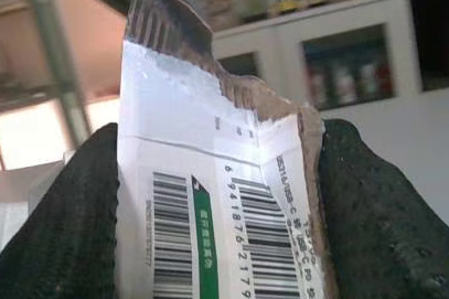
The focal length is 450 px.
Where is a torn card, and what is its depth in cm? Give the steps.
Location: (211, 234)
Edge pixels: (121, 182), (316, 185)
Size in the image = √((316 − 121)² + (185 − 182)²) = 195 px
True size ≈ 4.0 cm
Depth = focal length × true size ÷ size in the image = 450 × 4.0 ÷ 195 = 9.2 cm
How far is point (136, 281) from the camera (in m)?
0.08
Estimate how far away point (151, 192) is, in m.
0.09
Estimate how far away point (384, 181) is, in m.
0.07
